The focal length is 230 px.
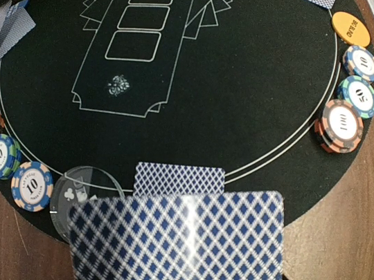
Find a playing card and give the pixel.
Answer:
[179,250]

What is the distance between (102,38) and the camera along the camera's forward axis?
198mm

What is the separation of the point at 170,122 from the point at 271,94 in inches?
3.24

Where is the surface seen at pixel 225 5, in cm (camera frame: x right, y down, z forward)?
(3.7, -13.2, 20.0)

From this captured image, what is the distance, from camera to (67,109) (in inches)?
7.07

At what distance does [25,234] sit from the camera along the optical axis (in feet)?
0.510

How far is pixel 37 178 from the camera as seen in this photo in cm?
15.5

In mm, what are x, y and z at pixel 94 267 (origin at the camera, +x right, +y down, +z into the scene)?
(-24, 33, 50)

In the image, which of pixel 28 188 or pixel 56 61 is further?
pixel 56 61

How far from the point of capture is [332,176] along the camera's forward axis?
153 millimetres

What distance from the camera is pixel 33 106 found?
0.603ft

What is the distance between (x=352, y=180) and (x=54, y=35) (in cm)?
31.5

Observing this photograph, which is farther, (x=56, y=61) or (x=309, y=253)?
(x=56, y=61)

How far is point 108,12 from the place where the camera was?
20.8cm

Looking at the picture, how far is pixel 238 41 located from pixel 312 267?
0.194m

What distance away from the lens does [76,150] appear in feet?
0.556

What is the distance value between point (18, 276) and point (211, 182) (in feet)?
0.629
